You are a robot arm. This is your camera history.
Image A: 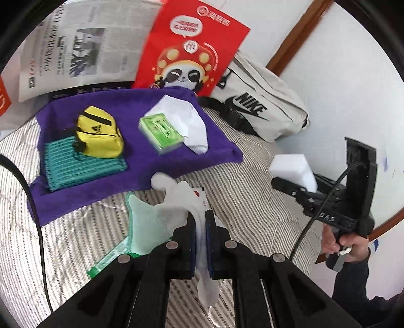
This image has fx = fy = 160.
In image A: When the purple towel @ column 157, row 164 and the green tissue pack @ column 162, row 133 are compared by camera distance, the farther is the green tissue pack.
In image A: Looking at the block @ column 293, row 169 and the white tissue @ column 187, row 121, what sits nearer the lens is the block.
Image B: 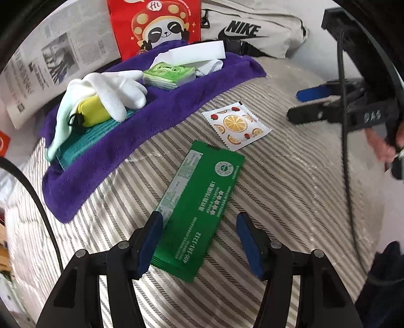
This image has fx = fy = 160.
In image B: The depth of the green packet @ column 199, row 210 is 126 mm.
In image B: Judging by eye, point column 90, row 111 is 123 mm from the camera.
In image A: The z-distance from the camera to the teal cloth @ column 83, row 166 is 155 mm.
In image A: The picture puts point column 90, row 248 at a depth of 135 mm.
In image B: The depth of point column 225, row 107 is 189 mm.
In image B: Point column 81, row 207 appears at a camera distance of 128 mm.
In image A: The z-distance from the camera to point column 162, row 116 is 268 mm.
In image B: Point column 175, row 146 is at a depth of 161 mm.
